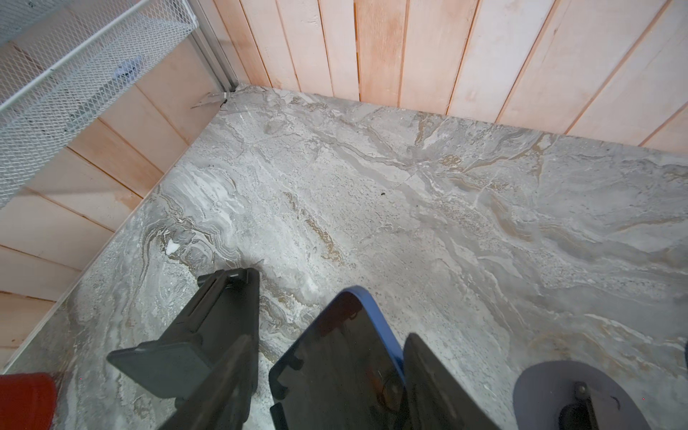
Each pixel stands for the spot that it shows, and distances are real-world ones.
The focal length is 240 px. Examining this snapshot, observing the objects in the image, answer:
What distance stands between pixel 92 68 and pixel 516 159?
0.483m

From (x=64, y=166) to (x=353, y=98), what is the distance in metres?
0.437

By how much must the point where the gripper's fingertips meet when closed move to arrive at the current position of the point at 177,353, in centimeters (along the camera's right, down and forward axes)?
(-10.6, 4.0, 7.1)

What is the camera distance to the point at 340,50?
0.363 m

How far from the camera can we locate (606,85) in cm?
25.6

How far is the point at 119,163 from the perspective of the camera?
1.280ft

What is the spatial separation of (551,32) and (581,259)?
0.702ft

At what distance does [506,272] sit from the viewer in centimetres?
23.0

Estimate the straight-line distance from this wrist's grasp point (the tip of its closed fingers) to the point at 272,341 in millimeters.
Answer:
174

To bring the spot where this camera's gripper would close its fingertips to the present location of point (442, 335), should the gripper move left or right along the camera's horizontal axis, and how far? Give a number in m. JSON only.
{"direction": "right", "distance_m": 0.101}

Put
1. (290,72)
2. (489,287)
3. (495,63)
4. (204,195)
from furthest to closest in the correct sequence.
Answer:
(290,72), (204,195), (495,63), (489,287)

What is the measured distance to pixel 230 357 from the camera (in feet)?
0.261

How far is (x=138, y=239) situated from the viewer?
33.8cm

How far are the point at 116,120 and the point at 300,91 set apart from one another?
0.290 m

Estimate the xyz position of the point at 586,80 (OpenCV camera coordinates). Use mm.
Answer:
(279, -133, 260)

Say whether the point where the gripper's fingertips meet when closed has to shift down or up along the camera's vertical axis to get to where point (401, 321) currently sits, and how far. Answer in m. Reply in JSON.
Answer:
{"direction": "down", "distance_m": 0.046}

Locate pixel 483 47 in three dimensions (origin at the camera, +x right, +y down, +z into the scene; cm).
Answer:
(18.0, -18.0, 28.1)

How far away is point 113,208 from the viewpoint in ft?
1.305

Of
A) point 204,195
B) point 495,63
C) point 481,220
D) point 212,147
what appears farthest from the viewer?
point 212,147

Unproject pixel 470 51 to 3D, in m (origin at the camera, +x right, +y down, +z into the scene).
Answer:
(0.170, -0.181, 0.290)

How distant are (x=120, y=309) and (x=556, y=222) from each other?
0.498 meters

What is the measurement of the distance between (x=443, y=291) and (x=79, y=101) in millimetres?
416

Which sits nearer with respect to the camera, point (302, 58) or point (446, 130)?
point (446, 130)

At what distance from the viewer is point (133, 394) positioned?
246mm

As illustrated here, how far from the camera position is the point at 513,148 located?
289mm

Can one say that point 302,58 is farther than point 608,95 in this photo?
Yes

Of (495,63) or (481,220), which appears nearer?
(481,220)
